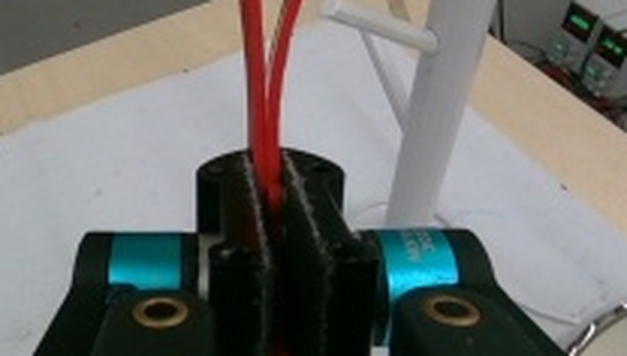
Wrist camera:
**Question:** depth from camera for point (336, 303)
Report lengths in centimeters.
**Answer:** 8.1

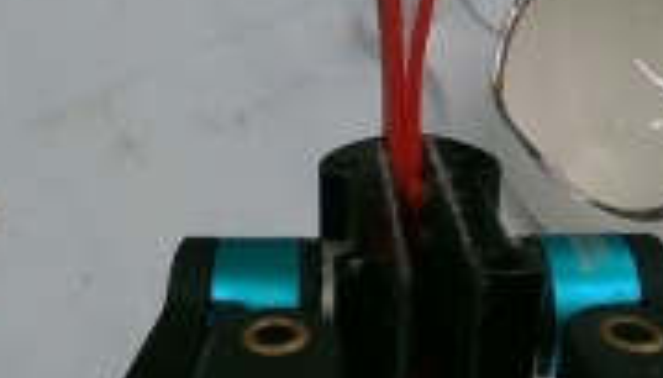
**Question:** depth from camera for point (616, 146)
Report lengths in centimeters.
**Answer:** 32.4

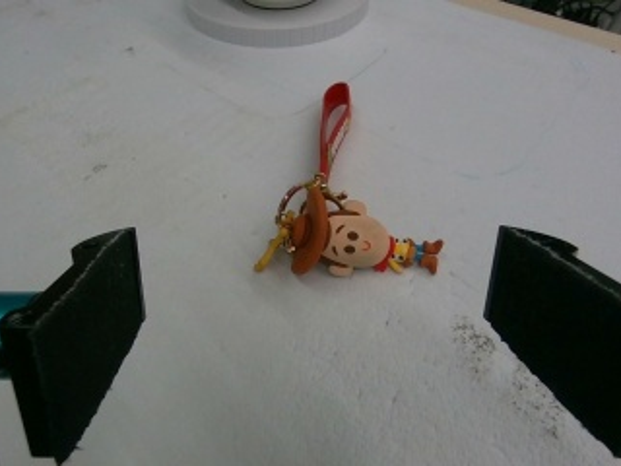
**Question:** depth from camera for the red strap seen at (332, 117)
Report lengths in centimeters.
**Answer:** 27.1

